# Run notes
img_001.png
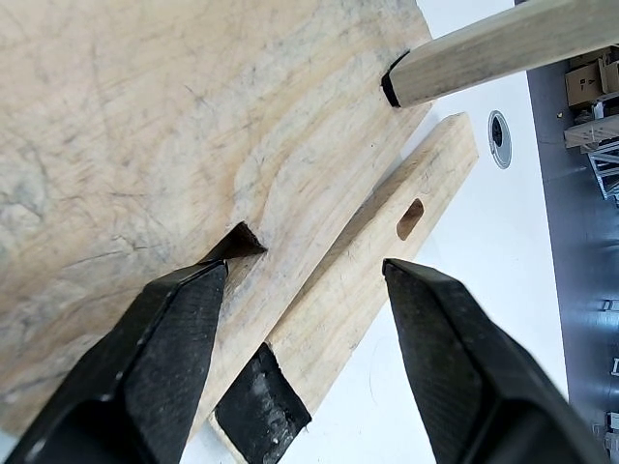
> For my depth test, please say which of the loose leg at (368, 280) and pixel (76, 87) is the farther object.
The loose leg at (368, 280).
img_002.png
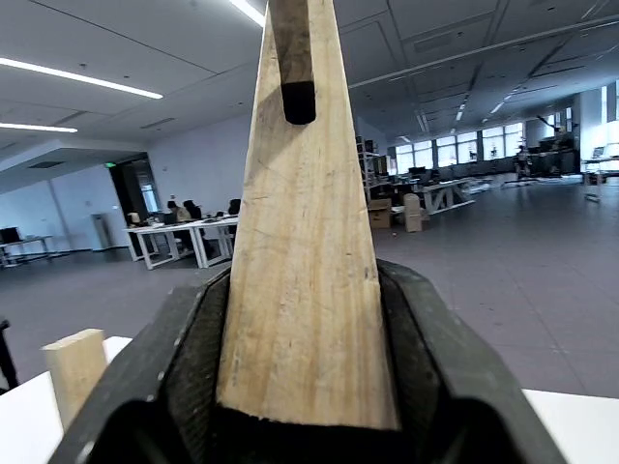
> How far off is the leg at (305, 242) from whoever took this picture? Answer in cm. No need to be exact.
8 centimeters.
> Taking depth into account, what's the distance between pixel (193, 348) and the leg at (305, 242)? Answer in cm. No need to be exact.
4 centimeters.
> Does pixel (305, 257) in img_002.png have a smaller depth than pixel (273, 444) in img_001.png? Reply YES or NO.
YES.
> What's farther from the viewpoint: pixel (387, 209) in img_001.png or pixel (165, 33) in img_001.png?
Pixel (387, 209) in img_001.png.
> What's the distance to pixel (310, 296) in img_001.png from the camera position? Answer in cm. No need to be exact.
12 centimeters.
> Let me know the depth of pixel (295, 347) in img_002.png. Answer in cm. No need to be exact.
7 centimeters.
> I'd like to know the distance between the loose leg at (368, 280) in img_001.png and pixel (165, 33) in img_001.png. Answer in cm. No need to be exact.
12 centimeters.
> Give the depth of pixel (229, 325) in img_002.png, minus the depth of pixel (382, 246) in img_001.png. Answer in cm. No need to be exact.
-7 centimeters.
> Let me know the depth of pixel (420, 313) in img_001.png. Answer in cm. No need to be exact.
7 centimeters.
